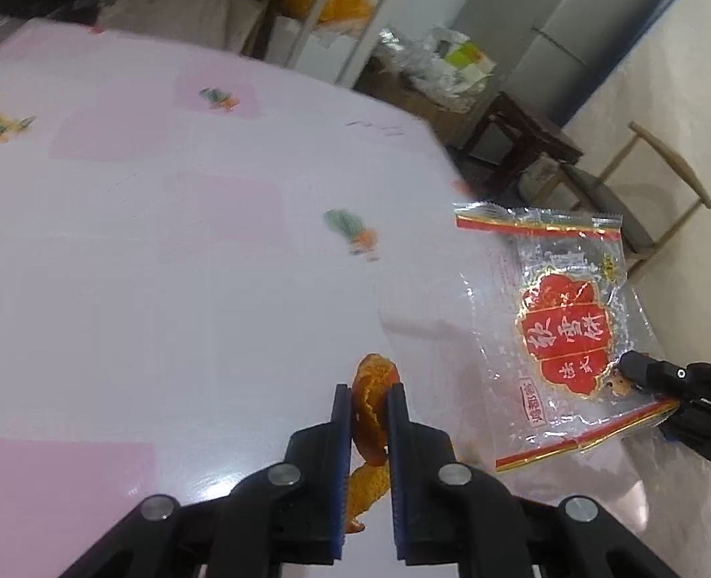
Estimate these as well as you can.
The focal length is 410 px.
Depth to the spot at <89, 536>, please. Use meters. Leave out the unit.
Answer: 0.113
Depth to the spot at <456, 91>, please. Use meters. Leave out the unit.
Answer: 1.545
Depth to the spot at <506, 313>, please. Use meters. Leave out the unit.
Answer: 0.217
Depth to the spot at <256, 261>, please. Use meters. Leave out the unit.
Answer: 0.249
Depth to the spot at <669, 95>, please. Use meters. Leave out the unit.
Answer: 1.218
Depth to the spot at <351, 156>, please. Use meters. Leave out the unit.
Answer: 0.393
